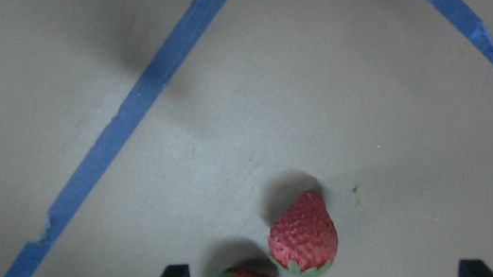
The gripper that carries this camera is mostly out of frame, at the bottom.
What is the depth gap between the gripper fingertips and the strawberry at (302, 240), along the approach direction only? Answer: 31 mm forward.
